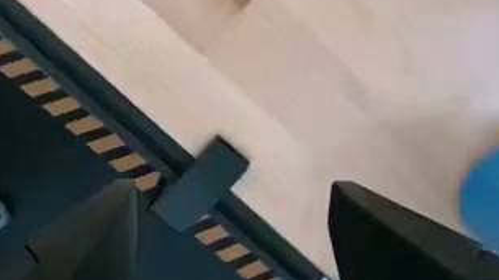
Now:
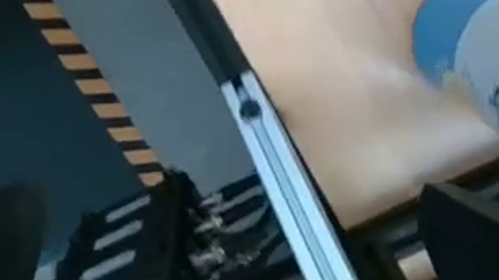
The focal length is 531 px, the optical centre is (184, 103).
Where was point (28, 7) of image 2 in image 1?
[91, 144]
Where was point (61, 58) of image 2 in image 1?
[133, 181]
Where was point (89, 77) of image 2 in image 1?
hidden
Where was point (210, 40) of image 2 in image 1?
[280, 260]
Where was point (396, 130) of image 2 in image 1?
out of view
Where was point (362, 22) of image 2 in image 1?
hidden
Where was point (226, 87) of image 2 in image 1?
out of view
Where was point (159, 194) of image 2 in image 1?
out of view
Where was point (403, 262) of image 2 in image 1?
out of view
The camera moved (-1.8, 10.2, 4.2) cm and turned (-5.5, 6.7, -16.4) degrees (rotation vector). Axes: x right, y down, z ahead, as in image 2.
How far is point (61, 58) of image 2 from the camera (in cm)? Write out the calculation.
Match in image 1: (133, 181)
Lens distortion: small
Without the rotation = (133, 181) rotated by (5.5, -6.7, 16.4) degrees = (58, 105)
Disparity in y = 105 − 58 = 47 px
Pixels from centre = 105 − 103 = 2 px
Depth = (focal length × move down − pixels from centre × move ahead) / disparity = (531 × 10.2 − 2 × 4.2) / 47 = (5416.2 − 8.4) / 47 = 5407.8 / 47 = 115.1 cm
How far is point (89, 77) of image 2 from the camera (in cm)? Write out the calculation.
Match in image 1: hidden, so can't triangulate
Depth ≈ 116.9 cm
